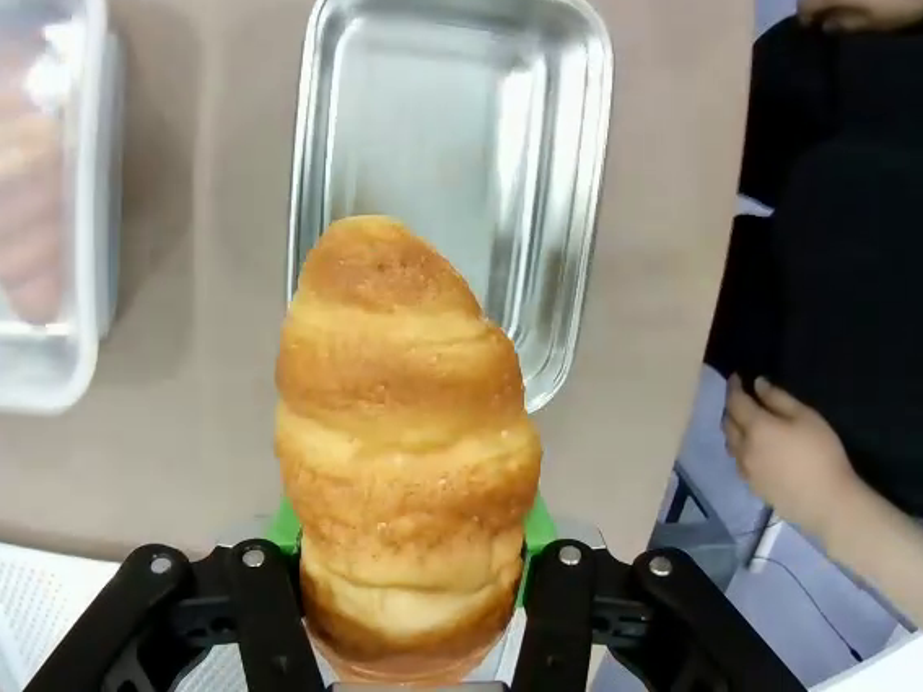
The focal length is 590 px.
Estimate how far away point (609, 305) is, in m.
0.32
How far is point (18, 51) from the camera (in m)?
0.22
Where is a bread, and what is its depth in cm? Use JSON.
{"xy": [407, 446], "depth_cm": 9.5}
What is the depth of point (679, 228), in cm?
31.1
